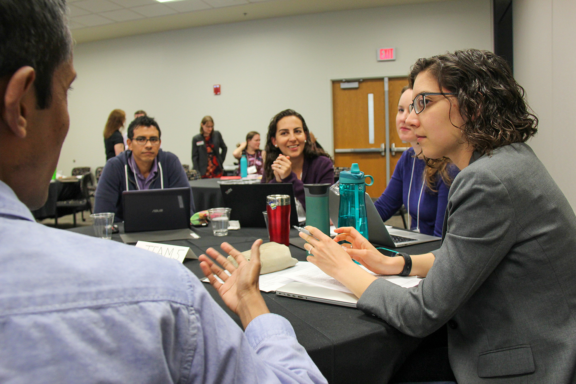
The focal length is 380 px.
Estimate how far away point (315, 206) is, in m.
1.449
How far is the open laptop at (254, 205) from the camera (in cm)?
193.1
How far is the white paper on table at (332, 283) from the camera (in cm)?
109.7
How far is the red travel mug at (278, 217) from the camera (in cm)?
151.3
